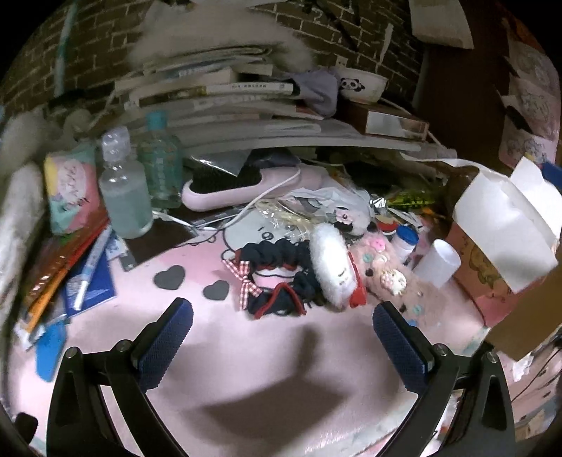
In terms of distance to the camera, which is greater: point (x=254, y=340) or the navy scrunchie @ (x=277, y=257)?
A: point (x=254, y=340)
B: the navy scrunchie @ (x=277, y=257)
B: the navy scrunchie @ (x=277, y=257)

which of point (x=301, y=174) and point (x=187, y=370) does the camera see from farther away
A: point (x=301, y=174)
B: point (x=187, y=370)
A: point (x=301, y=174)

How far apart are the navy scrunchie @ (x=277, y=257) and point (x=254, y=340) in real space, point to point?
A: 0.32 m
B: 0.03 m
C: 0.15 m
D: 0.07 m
D: 0.07 m

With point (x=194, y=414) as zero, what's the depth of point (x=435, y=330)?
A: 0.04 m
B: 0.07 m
B: 0.07 m

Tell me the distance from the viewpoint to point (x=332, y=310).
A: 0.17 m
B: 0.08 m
A: 0.17 m

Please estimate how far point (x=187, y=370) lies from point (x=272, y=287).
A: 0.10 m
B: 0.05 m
A: 0.10 m

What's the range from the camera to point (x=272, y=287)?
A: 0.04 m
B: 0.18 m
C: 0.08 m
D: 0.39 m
B: 0.18 m

